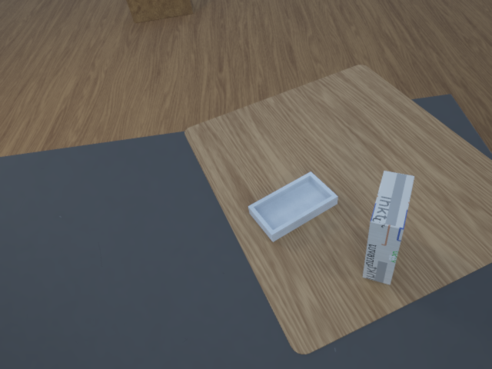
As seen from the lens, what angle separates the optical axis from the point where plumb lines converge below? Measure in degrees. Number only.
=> 44
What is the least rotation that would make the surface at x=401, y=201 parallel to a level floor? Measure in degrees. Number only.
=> 0
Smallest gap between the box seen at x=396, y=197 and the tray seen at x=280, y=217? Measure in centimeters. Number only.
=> 4.9
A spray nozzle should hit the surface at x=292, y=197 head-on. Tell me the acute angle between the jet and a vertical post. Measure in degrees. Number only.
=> 0
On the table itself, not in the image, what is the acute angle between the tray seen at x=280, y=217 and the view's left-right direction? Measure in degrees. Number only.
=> 31
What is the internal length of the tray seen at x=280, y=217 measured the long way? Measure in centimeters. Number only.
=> 7.6
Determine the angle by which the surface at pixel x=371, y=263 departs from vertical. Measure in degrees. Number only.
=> 0
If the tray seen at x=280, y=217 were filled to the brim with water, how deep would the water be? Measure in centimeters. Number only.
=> 0.8
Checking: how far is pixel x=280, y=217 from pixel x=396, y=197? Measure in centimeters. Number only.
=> 13.8
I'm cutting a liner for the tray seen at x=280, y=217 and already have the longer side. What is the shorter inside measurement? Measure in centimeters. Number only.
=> 3.8
